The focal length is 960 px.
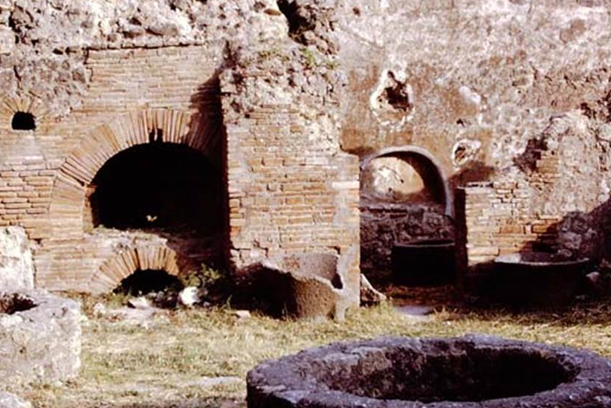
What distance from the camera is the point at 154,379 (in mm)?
7078

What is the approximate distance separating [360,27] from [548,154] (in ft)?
18.5

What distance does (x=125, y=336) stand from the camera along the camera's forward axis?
8.70 m

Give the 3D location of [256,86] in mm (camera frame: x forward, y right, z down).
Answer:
(10149, -514, -1240)

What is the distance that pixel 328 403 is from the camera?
169 inches

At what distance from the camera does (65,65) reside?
10.3m

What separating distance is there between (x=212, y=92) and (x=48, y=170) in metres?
1.95

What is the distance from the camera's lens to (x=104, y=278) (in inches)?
403

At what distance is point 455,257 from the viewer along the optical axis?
12.6m

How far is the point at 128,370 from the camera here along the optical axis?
736 centimetres

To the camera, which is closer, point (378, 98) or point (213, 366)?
point (213, 366)

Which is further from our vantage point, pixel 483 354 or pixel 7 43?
pixel 7 43

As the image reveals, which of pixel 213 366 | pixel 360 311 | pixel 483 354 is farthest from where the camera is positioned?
pixel 360 311

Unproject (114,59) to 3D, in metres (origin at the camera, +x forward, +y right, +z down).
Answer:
(10.40, -2.07, -1.57)

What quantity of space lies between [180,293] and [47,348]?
129 inches

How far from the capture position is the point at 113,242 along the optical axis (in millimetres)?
10282

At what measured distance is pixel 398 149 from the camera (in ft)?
49.9

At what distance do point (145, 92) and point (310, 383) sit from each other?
6307 millimetres

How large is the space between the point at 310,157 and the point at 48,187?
9.17 feet

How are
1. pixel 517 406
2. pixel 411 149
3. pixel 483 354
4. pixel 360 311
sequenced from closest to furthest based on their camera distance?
pixel 517 406 < pixel 483 354 < pixel 360 311 < pixel 411 149

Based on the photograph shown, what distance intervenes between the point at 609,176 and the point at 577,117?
0.77 m

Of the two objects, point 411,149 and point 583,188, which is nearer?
point 583,188

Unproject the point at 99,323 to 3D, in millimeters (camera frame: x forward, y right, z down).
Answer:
(9203, -1974, 1146)
